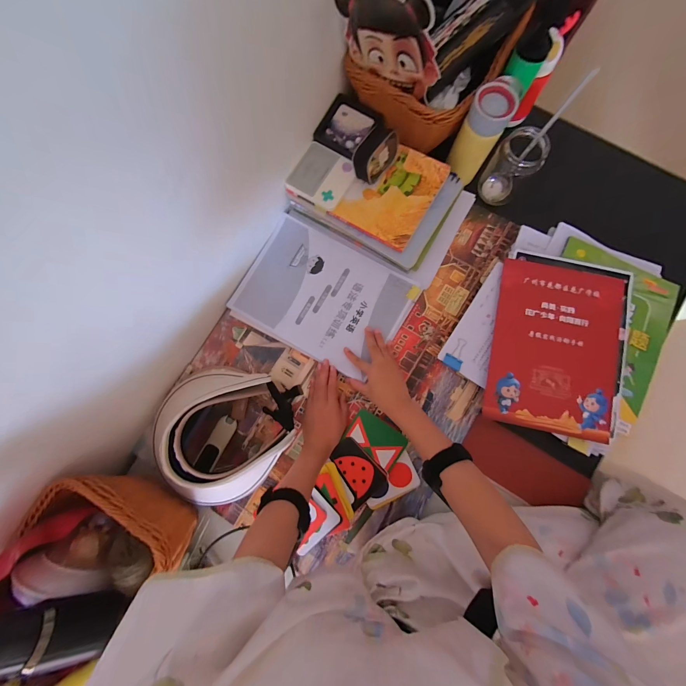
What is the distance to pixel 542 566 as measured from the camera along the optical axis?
264mm

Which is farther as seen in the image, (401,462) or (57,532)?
(401,462)

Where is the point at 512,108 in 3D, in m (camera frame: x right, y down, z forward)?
(0.247, -0.341, 0.430)

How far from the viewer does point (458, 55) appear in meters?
0.432

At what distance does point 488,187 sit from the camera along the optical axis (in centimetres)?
55.1

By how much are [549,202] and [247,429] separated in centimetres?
86.3

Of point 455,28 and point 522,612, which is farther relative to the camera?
point 455,28

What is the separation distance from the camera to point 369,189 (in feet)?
1.675

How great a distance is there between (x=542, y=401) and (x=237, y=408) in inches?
20.50

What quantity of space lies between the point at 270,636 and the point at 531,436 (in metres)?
0.487

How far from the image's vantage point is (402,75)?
0.431 meters

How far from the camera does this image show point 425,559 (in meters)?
0.401

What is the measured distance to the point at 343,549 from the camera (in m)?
0.498

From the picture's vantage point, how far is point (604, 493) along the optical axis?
47.0 cm

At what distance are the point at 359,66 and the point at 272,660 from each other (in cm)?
70.5

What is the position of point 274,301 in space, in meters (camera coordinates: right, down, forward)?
(-0.128, -0.077, 0.549)

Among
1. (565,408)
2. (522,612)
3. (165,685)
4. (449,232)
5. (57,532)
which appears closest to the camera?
(165,685)

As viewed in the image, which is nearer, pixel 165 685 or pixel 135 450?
pixel 165 685

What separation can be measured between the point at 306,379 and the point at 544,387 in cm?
40.6

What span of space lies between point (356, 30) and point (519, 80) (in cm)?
26.5

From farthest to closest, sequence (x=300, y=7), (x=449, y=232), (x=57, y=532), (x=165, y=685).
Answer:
(x=449, y=232), (x=300, y=7), (x=57, y=532), (x=165, y=685)

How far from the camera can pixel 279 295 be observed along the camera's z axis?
0.551 metres

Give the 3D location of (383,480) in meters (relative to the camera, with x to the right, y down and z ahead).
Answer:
(0.069, 0.233, 0.499)
